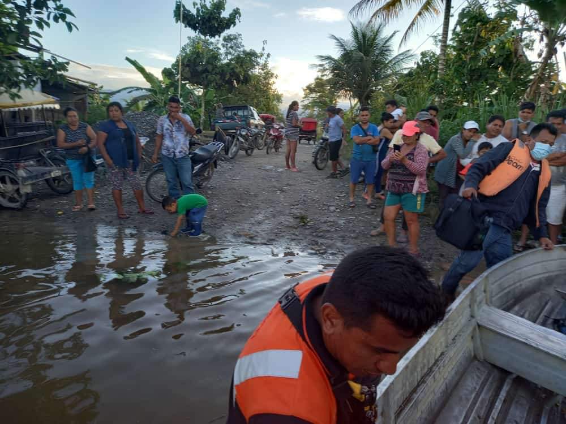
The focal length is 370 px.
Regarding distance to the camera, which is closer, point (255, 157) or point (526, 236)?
point (526, 236)

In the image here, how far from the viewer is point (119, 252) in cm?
462

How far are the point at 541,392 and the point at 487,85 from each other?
7940mm

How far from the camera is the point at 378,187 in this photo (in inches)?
286

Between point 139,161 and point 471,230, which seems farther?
point 139,161

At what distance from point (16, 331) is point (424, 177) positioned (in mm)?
4201

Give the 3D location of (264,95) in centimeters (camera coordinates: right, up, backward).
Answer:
(-153, 970, -3092)

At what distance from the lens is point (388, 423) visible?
160cm

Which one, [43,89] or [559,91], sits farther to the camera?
[43,89]

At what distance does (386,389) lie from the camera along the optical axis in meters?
1.53

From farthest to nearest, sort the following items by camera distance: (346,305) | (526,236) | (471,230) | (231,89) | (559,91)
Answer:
(231,89) > (559,91) > (526,236) > (471,230) > (346,305)

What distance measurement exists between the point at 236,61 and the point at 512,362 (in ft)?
86.7

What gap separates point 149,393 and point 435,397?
1.71 metres

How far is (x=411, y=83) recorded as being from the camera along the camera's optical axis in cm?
1144

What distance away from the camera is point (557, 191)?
4594 mm

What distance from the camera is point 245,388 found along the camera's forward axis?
2.82 feet

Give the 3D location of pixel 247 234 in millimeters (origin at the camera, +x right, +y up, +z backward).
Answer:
(-531, -335, -5559)

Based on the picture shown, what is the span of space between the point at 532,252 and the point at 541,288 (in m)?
0.50

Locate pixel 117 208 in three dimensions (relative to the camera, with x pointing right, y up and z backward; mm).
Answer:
(-2739, 61, -6133)

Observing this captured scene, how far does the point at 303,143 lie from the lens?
78.9ft

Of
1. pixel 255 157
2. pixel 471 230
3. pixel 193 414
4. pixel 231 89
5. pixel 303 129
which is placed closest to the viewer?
pixel 193 414

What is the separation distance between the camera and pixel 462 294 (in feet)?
8.07

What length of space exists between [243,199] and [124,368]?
16.7 ft
